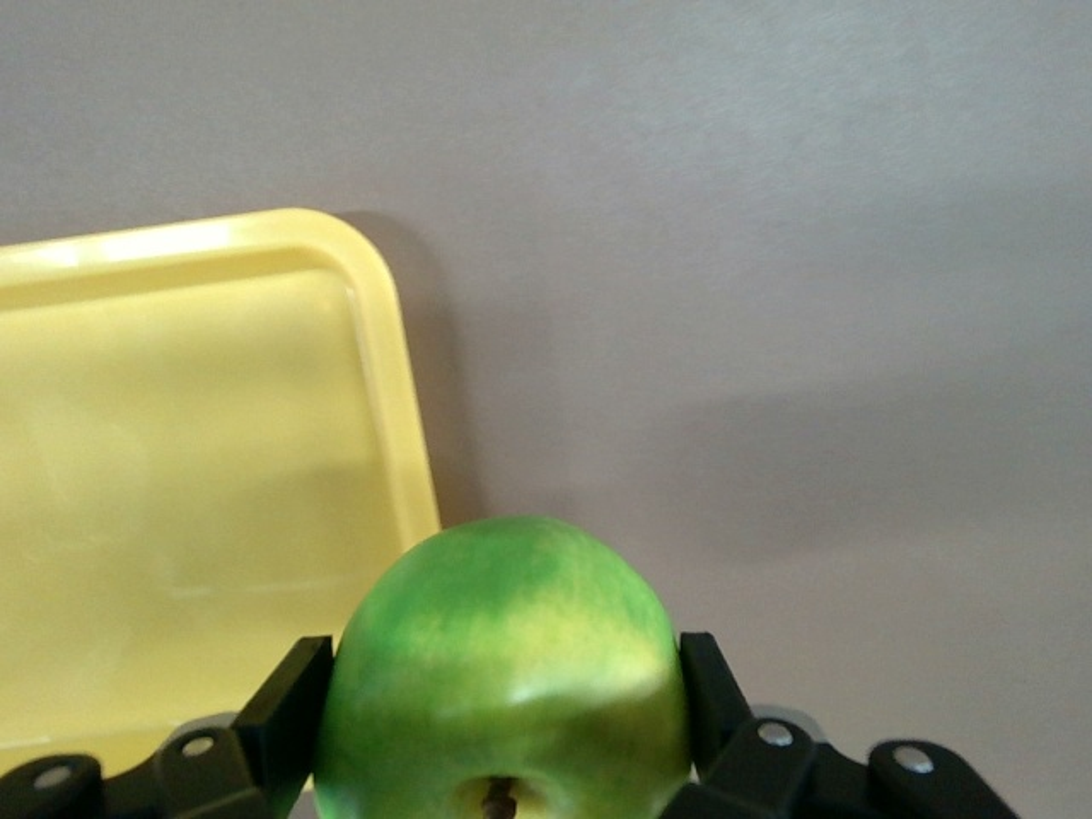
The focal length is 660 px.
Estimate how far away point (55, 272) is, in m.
0.245
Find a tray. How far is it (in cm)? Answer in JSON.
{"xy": [171, 442], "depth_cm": 29.0}
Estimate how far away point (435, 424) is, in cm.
29.5
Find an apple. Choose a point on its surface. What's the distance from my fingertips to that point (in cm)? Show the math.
Where the fingertips would meet: pixel (506, 652), depth ≈ 16.4 cm
Apple: pixel (505, 674), depth ≈ 11.9 cm
Ahead = object depth - fingertip depth = 11.9 - 16.4 = -4.5 cm
Right of the fingertips ≈ 0.3 cm
Down from the fingertips ≈ -1.2 cm
Distance = √(ahead² + right² + down²) = √((-4.5)² + 0.3² + (-1.2)²) = 4.7 cm
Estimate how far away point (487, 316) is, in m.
0.283
